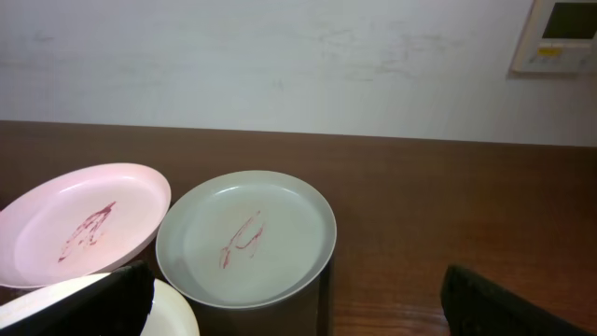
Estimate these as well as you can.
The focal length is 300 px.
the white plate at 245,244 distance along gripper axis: 19 cm
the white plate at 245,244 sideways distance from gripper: Left by 6 cm
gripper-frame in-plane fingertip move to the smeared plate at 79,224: Left by 25 cm, down by 14 cm
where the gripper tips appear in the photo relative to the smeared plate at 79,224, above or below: Below
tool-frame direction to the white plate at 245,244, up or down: Down
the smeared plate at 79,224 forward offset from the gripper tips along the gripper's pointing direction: 22 cm
